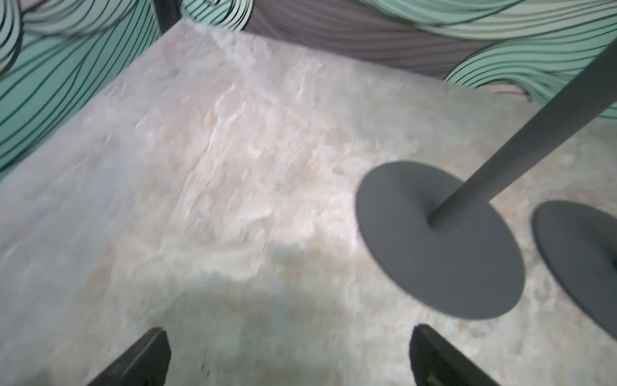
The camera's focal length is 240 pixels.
Calculate the distance from the surface at (214, 298) to the surface at (562, 324). Measure in cm. Digits only.
25.1
For this image, determine the depth of the surface at (562, 324). Measure in cm. Digits only.
19.5
Let me know the depth of the surface at (151, 342). Measure in cm. Digits only.
7.8
Who is nearer to the camera, the surface at (214, 298) or the surface at (35, 60)?
surface at (214, 298)
